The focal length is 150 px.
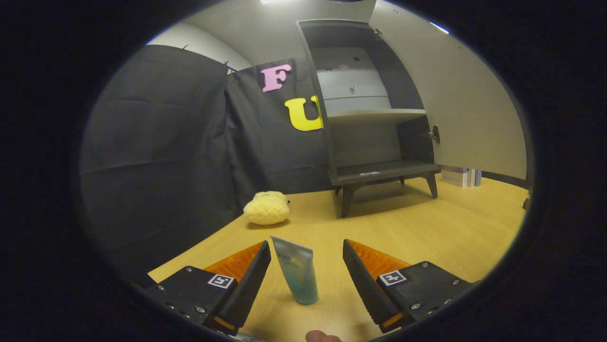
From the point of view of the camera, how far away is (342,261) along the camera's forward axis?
0.236 meters

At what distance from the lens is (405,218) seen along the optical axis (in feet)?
1.128

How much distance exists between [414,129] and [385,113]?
0.673 feet

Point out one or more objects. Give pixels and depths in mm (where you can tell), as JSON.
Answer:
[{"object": "cabinet", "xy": [374, 175], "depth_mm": 380}, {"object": "tube", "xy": [297, 275]}, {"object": "worktop", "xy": [427, 228], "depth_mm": 257}, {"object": "yellow sponge", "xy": [266, 208], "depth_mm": 441}]

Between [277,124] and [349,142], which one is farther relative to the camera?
[277,124]

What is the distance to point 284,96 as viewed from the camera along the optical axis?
106.9 cm

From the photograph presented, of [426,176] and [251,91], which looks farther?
[251,91]

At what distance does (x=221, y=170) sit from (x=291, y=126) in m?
0.609

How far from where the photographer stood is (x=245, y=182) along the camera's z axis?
3.224ft

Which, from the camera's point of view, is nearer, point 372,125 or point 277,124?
point 372,125

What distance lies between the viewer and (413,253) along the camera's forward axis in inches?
7.52

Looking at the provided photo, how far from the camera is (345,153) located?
639 millimetres

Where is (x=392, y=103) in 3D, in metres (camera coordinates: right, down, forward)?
(0.419, -0.393, 0.596)

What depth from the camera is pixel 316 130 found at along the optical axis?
3.522 ft

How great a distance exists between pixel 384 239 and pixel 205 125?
1.107 metres

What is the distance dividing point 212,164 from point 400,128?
106.9cm

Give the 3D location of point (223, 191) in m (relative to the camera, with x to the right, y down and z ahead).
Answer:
(-0.559, 0.141, 0.893)

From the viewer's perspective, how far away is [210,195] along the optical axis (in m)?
0.790
